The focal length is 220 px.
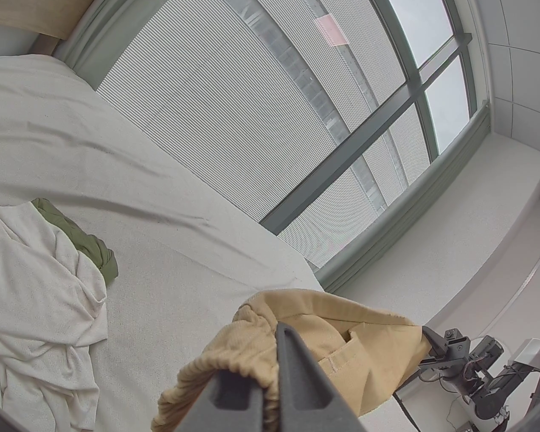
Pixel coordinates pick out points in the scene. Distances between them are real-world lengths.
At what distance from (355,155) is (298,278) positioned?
2.983 feet

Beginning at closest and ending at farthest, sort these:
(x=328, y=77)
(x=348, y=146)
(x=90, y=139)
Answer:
1. (x=90, y=139)
2. (x=328, y=77)
3. (x=348, y=146)

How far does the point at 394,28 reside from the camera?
42.97 inches

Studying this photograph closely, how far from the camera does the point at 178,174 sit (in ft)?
2.731

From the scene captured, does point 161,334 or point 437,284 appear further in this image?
point 437,284

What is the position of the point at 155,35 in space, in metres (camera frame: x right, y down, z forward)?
(-0.528, -0.841, 0.760)

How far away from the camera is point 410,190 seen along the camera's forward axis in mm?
1746

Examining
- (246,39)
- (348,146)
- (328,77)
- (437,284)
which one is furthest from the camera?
(437,284)

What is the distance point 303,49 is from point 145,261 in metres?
1.296

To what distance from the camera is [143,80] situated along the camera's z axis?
2.782 ft

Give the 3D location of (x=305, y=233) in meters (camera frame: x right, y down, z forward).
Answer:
(0.278, 0.135, 1.683)

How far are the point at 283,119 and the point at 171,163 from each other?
2.395 feet

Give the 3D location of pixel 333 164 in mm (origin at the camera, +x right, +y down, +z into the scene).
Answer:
(443, -353, 1466)

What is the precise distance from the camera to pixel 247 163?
1.311 meters

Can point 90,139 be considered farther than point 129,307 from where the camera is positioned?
Yes

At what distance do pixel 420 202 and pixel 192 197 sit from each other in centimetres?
195.7

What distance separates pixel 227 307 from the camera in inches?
19.61

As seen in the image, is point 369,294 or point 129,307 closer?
point 129,307

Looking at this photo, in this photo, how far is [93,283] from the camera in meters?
0.232

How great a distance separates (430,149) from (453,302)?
4.789ft

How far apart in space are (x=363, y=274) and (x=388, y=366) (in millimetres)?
2005

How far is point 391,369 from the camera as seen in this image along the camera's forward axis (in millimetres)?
192

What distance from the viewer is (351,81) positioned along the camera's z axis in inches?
49.58
